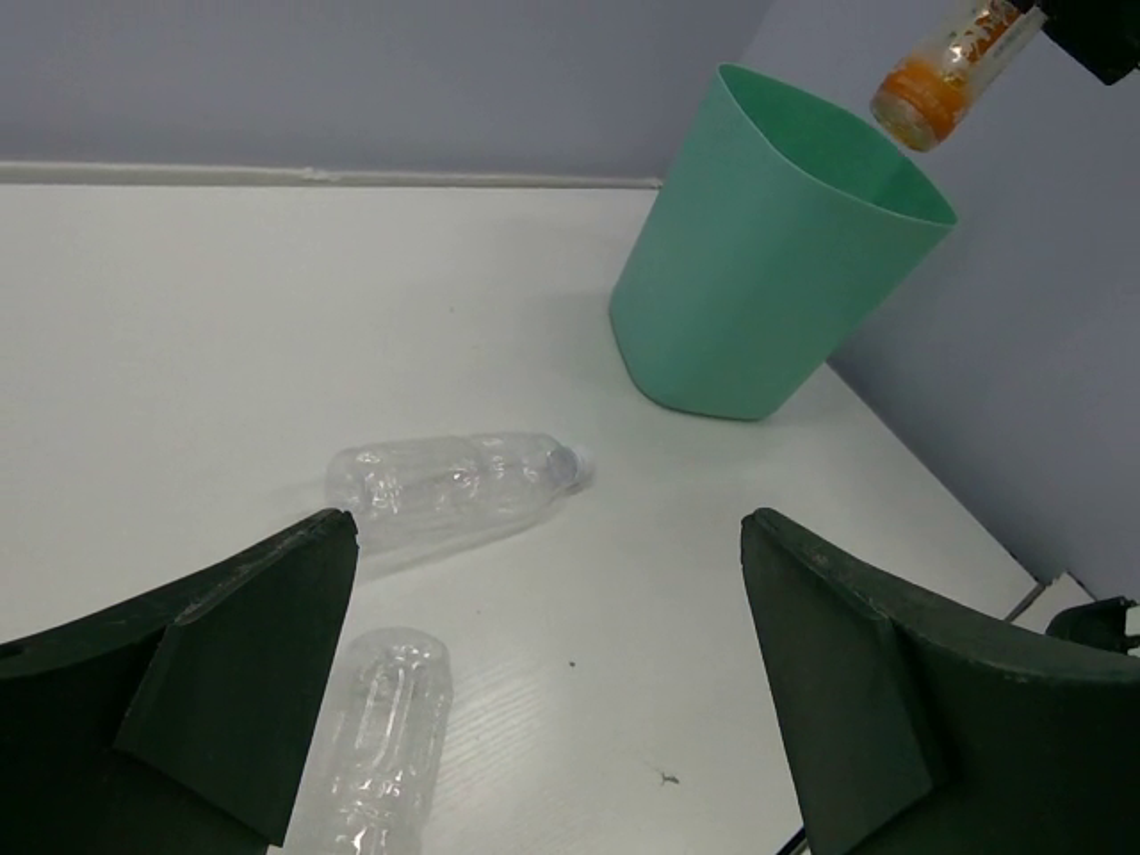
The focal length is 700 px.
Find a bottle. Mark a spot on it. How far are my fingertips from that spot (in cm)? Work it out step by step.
Where the fingertips would meet: pixel (547, 513), depth ≈ 14.9 cm
Bottle: pixel (936, 84), depth ≈ 45.0 cm
Ahead = object depth - fingertip depth = 45.0 - 14.9 = 30.1 cm
Right of the fingertips ≈ 24.1 cm
Down from the fingertips ≈ -24.6 cm
Distance = √(ahead² + right² + down²) = √(30.1² + 24.1² + (-24.6)²) = 45.7 cm
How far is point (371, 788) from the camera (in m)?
0.37
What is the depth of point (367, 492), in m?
0.49
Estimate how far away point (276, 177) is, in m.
0.69
